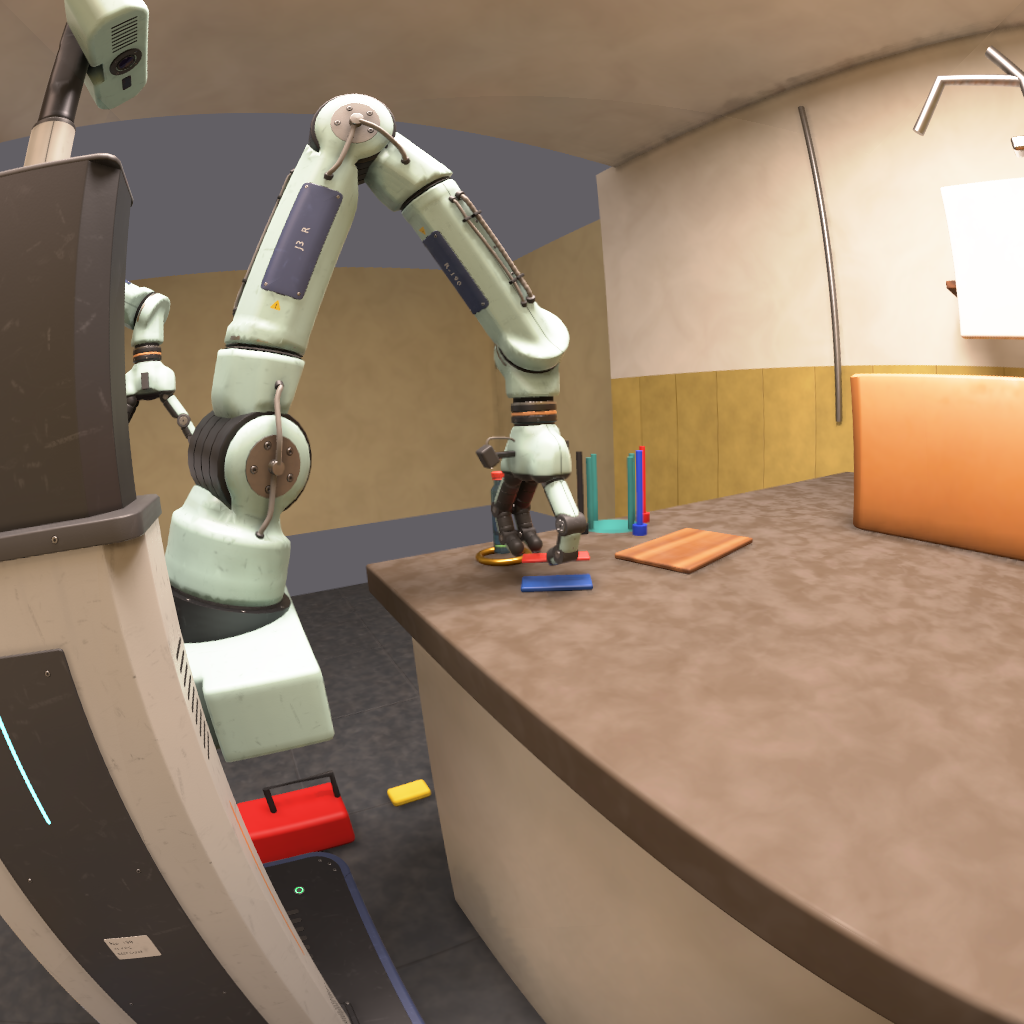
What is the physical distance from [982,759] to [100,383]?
65.3cm

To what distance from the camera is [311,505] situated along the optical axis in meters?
5.082

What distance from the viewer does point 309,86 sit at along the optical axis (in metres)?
1.735

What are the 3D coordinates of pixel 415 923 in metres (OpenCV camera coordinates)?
(-0.216, 0.920, 0.921)

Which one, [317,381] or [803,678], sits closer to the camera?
[803,678]

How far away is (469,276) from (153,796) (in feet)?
1.987

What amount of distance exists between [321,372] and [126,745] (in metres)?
5.185

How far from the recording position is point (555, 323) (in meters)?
0.644

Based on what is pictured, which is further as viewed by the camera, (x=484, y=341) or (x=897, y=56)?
(x=484, y=341)

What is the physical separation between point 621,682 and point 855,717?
8.07 inches

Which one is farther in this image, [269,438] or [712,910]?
[269,438]

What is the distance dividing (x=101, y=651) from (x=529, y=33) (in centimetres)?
242.5

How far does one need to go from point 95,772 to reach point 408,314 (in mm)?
5583

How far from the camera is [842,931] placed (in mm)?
163

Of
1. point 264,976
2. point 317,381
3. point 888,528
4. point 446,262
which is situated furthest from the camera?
point 317,381

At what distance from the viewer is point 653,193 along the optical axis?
269.2cm

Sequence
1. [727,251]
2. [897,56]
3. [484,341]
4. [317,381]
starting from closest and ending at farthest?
[897,56] → [727,251] → [317,381] → [484,341]

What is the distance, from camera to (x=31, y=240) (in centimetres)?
20.6

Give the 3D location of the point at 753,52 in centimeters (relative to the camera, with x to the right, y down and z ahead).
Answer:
(104.8, -199.4, 151.1)

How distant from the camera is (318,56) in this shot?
5.000 ft

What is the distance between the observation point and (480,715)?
2.108 ft

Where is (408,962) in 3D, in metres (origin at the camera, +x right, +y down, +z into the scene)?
(-0.216, 0.941, 0.810)

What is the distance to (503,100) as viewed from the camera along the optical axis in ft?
6.828
